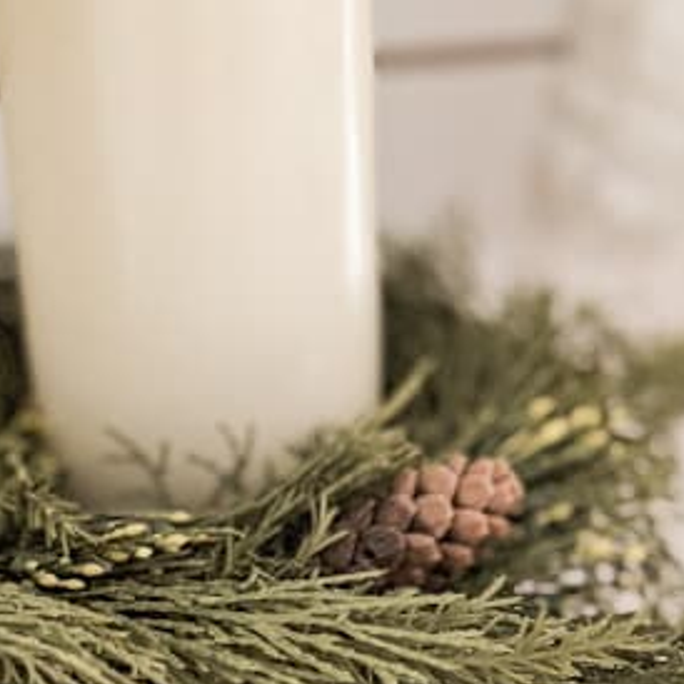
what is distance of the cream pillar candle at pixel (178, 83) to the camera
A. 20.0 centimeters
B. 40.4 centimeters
B. 40.4 centimeters
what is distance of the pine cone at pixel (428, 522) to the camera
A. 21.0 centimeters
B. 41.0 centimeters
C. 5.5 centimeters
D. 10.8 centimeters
B. 41.0 centimeters
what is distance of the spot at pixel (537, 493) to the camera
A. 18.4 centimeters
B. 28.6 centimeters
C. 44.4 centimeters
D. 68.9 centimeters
C. 44.4 centimeters
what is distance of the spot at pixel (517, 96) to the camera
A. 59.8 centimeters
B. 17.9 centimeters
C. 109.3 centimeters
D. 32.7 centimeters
A. 59.8 centimeters
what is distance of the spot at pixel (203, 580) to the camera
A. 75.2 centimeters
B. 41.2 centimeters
B. 41.2 centimeters
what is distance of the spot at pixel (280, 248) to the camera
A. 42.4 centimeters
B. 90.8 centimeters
A. 42.4 centimeters
